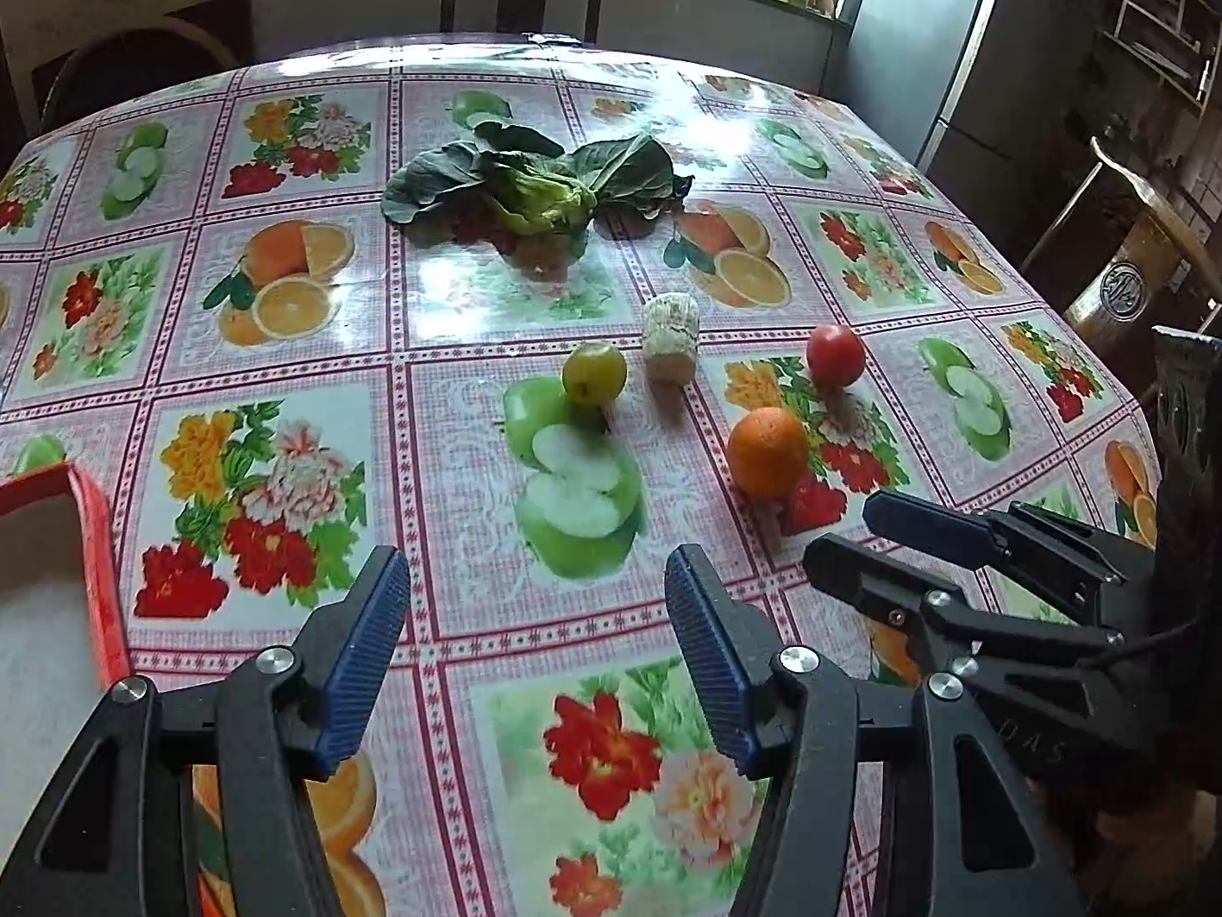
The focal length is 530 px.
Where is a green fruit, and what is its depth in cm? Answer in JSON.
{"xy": [593, 371], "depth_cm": 20.4}
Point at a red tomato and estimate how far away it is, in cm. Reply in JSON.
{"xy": [832, 348], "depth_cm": 22.7}
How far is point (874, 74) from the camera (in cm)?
107.3
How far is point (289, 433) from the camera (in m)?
0.195
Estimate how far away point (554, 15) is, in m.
1.071
